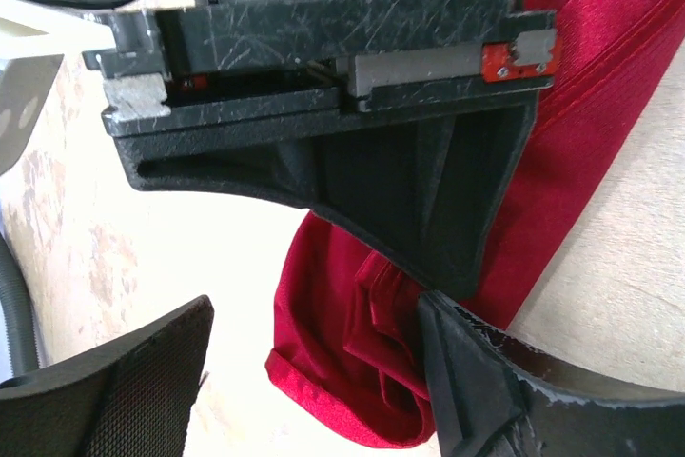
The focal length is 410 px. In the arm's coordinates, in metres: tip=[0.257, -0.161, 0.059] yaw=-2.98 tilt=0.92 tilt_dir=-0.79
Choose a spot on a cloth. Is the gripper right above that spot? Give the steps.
Cloth: at (325, 332)
Where the gripper would land: (387, 277)
Error right in the picture ≈ -0.016 m
Error up in the picture ≈ -0.022 m
Picture right, in the arm's axes = (cos(yaw), sin(yaw)) = (cos(-2.98), sin(-2.98)) = (-0.987, -0.161)
Picture up, in the arm's axes = (-sin(yaw), cos(yaw)) = (0.161, -0.987)
Move = error right · picture right + error up · picture up = -0.016 · (-0.987, -0.161) + (-0.022) · (0.161, -0.987) = (0.012, 0.024) m
New position = tip + move = (0.257, -0.161) + (0.012, 0.024) = (0.269, -0.137) m
Length of the move = √(0.012² + 0.024²) = 0.027 m
Lined up (within 0.02 m)? 0.027 ≥ 0.02, so no
